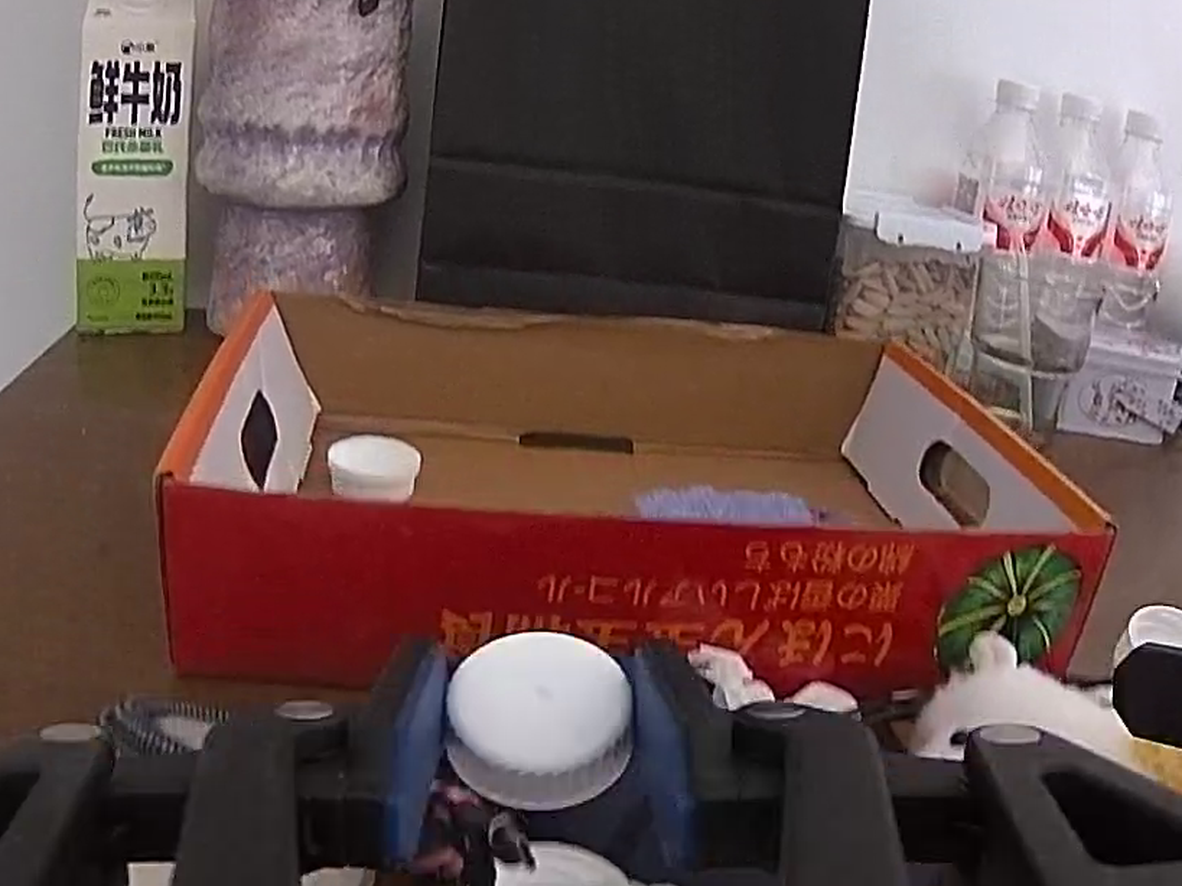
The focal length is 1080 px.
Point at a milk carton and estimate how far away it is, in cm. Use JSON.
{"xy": [133, 146], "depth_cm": 60.2}
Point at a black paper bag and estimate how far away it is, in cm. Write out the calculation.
Position in the image: (644, 82)
Endpoints: (435, 66), (855, 112)
Size in pixels = sqrt((855 - 435)^2 + (112 - 66)^2) = 423 px
True size: about 24.5 cm
Depth = focal length * true size / size in pixels = 1080 * 24.5 / 423 = 62.6 cm
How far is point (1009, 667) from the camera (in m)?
0.294
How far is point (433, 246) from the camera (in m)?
0.619
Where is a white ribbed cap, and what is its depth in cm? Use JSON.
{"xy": [543, 704], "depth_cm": 13.4}
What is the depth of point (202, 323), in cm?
66.8
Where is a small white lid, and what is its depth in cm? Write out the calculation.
Position in the image: (375, 466)
Endpoints: (328, 468), (420, 468)
Size in pixels = 420 - 328 = 92 px
True size: about 3.9 cm
Depth = focal length * true size / size in pixels = 1080 * 3.9 / 92 = 45.8 cm
